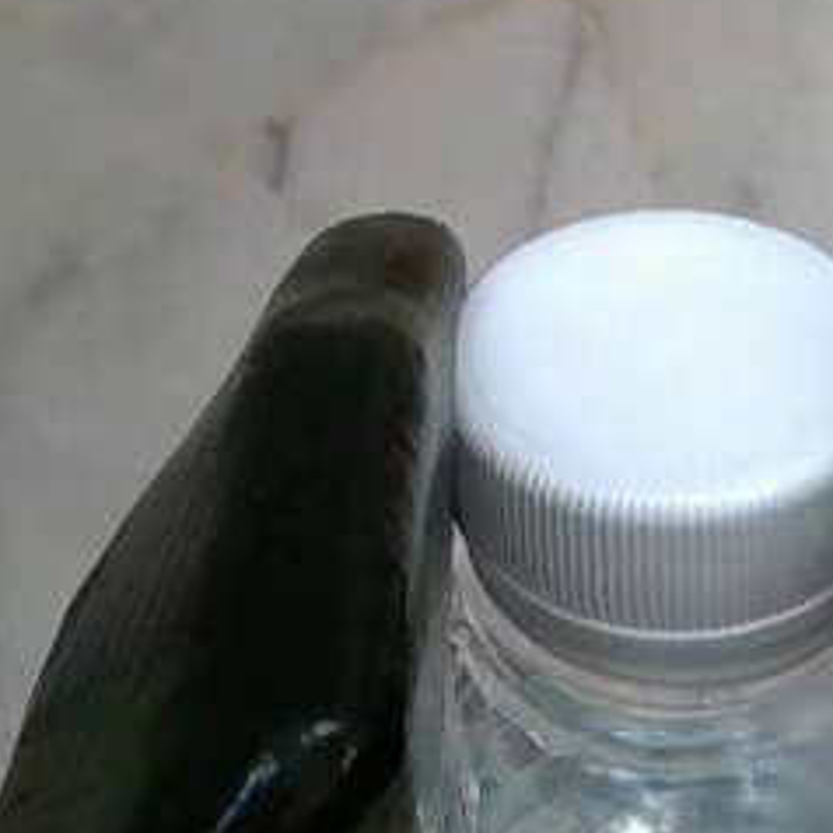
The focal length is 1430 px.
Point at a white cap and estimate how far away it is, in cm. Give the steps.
Location: (677, 376)
Opposite edges: (671, 681), (682, 212)
Size in the image = sqrt((682 - 671)^2 + (681 - 212)^2) = 469 px
Physical size: about 3.0 cm
Distance = focal length * physical size / size in the image = 1430 * 3.0 / 469 = 9.1 cm
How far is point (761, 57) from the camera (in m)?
0.685
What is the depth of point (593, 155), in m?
0.686
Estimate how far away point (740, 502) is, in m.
0.077
